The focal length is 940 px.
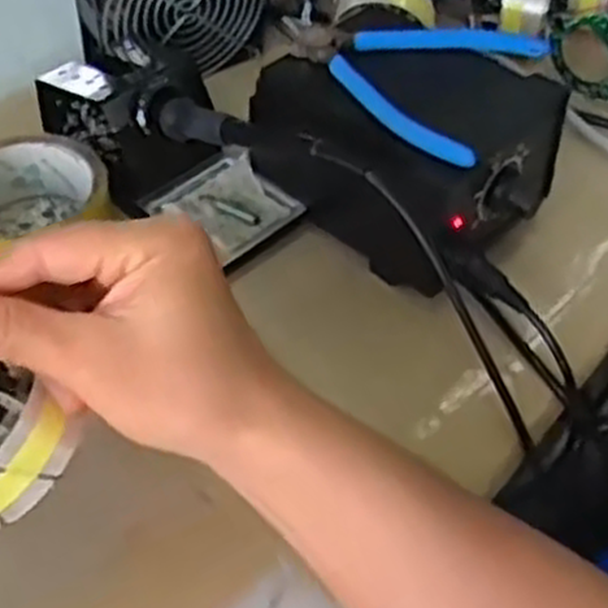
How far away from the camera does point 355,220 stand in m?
0.53

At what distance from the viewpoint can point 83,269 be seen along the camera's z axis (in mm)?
346

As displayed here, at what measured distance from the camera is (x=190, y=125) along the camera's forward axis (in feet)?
1.67

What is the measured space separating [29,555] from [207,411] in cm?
16.0

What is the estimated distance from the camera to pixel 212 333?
343 millimetres

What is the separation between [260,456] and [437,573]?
80 mm

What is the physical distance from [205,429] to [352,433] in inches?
2.29

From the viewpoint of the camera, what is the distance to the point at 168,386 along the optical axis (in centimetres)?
33.7

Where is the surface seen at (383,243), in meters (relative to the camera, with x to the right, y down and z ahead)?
(0.044, -0.034, 0.519)

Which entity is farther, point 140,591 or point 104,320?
point 140,591

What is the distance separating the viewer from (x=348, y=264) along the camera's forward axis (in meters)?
0.53

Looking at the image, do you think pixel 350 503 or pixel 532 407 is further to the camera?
pixel 532 407

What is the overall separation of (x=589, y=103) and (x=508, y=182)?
0.17m

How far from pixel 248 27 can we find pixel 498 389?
319 millimetres

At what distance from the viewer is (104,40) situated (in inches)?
22.21

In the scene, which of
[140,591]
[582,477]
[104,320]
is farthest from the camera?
[582,477]

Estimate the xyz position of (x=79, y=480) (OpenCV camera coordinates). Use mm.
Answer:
(-107, 84, 458)

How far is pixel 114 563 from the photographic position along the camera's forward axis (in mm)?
457

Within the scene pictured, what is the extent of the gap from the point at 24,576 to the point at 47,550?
0.049 feet

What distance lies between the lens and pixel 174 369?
337mm

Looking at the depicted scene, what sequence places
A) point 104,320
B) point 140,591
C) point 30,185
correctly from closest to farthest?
1. point 104,320
2. point 140,591
3. point 30,185

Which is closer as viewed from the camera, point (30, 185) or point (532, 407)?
point (532, 407)

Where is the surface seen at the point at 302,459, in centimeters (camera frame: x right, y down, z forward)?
(-0.1, 5.7, 35.3)
